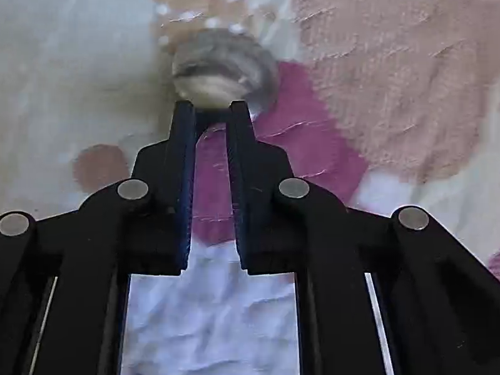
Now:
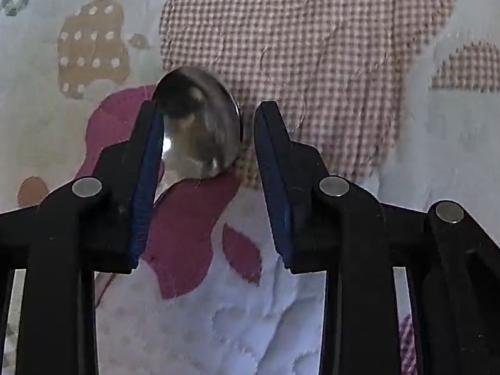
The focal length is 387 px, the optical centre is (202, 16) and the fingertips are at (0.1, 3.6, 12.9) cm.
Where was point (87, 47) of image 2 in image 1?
[198, 2]
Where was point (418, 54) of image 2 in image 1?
[493, 85]
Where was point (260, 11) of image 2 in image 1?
[387, 18]
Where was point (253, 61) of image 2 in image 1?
[381, 61]
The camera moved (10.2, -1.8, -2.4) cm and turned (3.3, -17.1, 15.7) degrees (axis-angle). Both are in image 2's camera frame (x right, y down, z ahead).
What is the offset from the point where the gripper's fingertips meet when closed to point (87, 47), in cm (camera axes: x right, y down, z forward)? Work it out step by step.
Same point in image 1: (198, 2)
Lens distortion: small
With the camera's turn undone = (198, 2) rotated by (-3.3, 17.1, -15.7) degrees = (314, 9)
Disparity in x = 314 − 87 = 227 px
Pixels from centre = 314 − 202 = 112 px
Depth = (focal length × move right − pixels from centre × move ahead) / disparity = (387 × 10.2 − 112 × (-2.4)) / 227 = (3947.4 − (-268.8)) / 227 = 4216.2 / 227 = 18.6 cm
Right of the camera ≈ -5.7 cm
Down from the camera ≈ 1.5 cm
From the fingertips = (right, down, depth) − fingertips = (-5.7, 1.5, 18.6) − (0.1, 3.6, 12.9) = (-5.8, -2.1, 5.7) cm
Is that point where the fingertips would close? no
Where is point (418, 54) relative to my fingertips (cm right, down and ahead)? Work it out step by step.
Same point in image 1: (493, 85)
Lens distortion: too large to triangulate
Depth ≈ 11.8 cm
Right of the camera ≈ 7.5 cm
Down from the camera ≈ 1.3 cm
From the fingertips = (right, down, depth) − fingertips = (7.5, 1.3, 11.8) − (0.1, 3.6, 12.9) = (7.4, -2.3, -1.1) cm
Is that point where the fingertips would close? no
